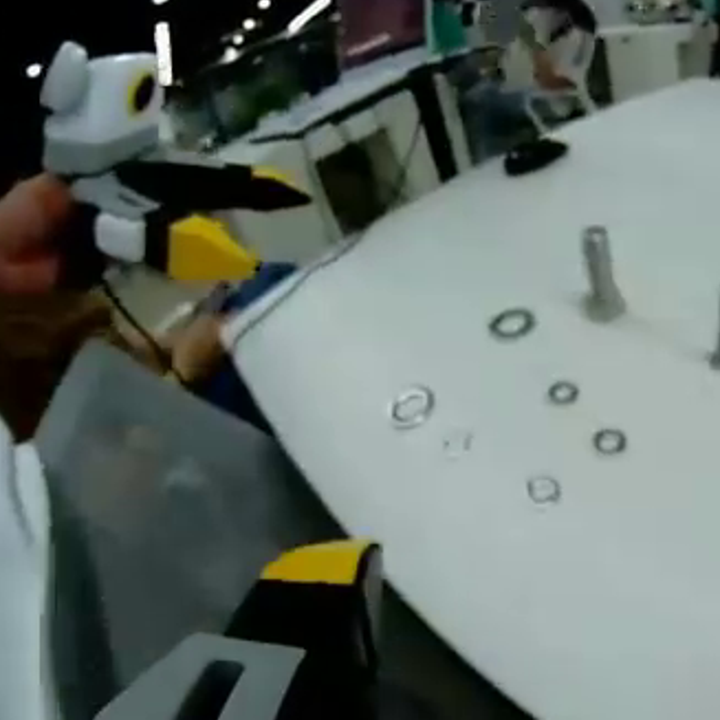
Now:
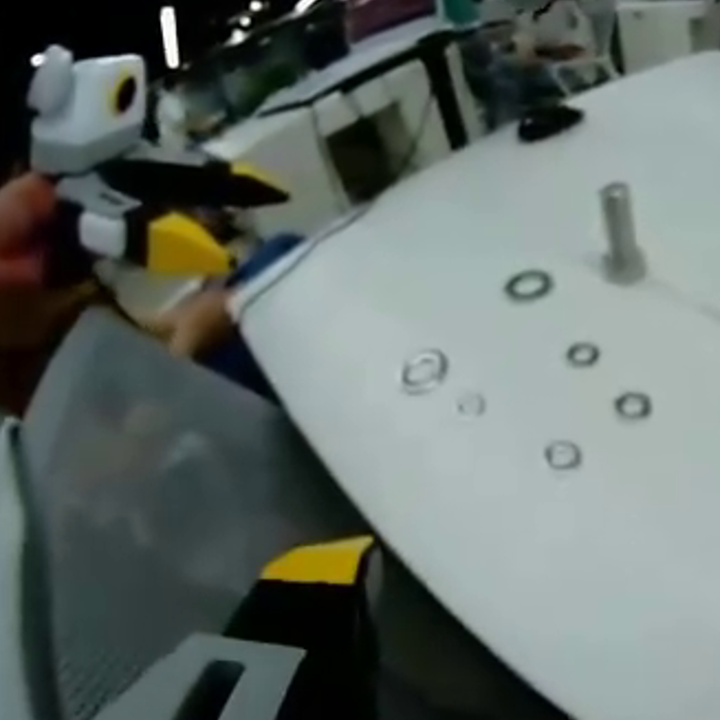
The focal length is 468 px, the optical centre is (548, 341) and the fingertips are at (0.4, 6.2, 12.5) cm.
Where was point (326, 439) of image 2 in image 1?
[318, 469]
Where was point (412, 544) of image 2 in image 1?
[404, 574]
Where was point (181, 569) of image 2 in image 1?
[183, 588]
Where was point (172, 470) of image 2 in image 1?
[173, 490]
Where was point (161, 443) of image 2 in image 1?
[162, 464]
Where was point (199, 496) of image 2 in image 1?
[198, 517]
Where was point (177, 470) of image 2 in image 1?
[177, 490]
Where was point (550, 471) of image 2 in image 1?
[532, 505]
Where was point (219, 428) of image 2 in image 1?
[215, 456]
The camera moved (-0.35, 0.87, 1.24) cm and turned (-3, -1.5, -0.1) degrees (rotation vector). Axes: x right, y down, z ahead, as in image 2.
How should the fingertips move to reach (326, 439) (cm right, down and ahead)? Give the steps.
Match in image 1: (318, 469)
Lens distortion: too large to triangulate
Estimated depth ≈ 26.8 cm
Right of the camera ≈ -14.0 cm
Down from the camera ≈ 6.2 cm
From the fingertips = (right, down, depth) - fingertips = (-14.0, 6.2, 26.8) - (0.4, 6.2, 12.5) = (-14.4, 0.0, 14.3) cm
Is that point where the fingertips would close? no
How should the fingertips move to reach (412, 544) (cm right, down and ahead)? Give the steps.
Match in image 1: (404, 574)
Lens distortion: too large to triangulate
Estimated depth ≈ 20.7 cm
Right of the camera ≈ -6.7 cm
Down from the camera ≈ 9.9 cm
From the fingertips = (right, down, depth) - fingertips = (-6.7, 9.9, 20.7) - (0.4, 6.2, 12.5) = (-7.1, 3.7, 8.2) cm
Is that point where the fingertips would close? no
